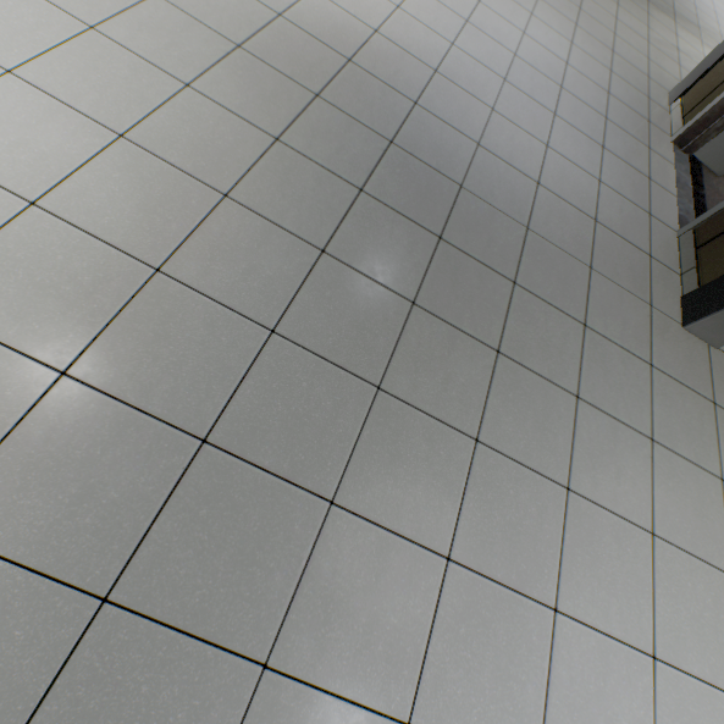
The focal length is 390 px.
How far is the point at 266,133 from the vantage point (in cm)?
202

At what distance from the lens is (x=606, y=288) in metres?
2.48

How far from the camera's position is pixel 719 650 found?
1.73 metres

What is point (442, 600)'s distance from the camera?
1.42m

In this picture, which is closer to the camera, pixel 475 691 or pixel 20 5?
pixel 475 691

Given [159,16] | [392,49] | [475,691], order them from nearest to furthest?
[475,691] < [159,16] < [392,49]

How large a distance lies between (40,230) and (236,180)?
0.80 metres

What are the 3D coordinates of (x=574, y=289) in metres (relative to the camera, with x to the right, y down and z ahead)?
(1.30, -0.44, 2.37)

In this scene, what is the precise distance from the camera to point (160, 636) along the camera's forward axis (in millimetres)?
1129

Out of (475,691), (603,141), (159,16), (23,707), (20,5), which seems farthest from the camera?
(603,141)

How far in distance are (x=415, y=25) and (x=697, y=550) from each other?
12.7 ft

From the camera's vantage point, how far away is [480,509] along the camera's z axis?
1606 mm

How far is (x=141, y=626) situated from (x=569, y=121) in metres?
4.19

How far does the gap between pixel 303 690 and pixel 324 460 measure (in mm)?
680

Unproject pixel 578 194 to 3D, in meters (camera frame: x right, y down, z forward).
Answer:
(1.58, -1.22, 2.81)

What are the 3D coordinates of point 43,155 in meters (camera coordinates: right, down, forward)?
(-1.27, -0.83, 1.57)

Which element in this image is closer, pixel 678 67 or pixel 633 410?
pixel 633 410

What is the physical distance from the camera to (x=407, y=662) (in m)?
1.31

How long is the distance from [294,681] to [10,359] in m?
1.34

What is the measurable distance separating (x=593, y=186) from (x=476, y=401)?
88.9 inches

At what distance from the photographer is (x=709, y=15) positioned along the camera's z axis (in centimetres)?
646

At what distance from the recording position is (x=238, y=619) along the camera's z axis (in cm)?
120

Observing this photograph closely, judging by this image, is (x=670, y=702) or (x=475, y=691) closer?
(x=475, y=691)
